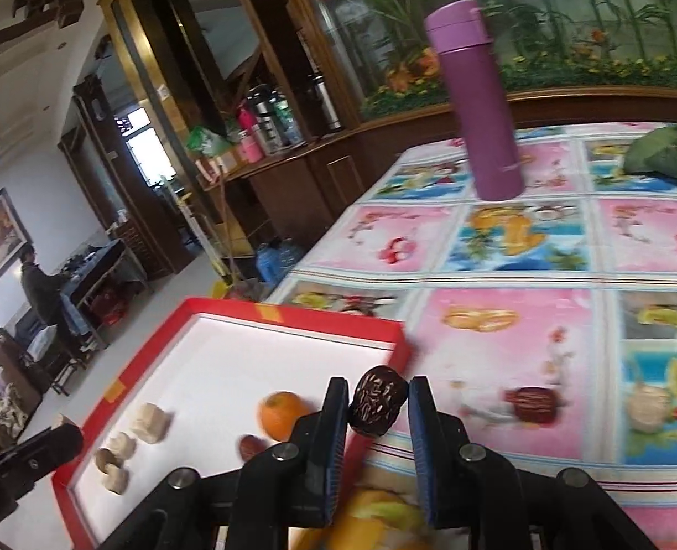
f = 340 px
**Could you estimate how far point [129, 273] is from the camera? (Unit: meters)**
Somewhere near 3.651 meters.

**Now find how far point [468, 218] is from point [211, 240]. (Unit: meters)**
They're about 2.243 meters apart.

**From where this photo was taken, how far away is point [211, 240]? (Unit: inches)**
Approximately 91.2 inches.

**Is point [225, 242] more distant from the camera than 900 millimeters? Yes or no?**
Yes

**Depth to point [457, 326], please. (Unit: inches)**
8.9 inches.

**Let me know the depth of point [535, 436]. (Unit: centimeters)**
Point [535, 436] sits about 13.7 centimeters away.

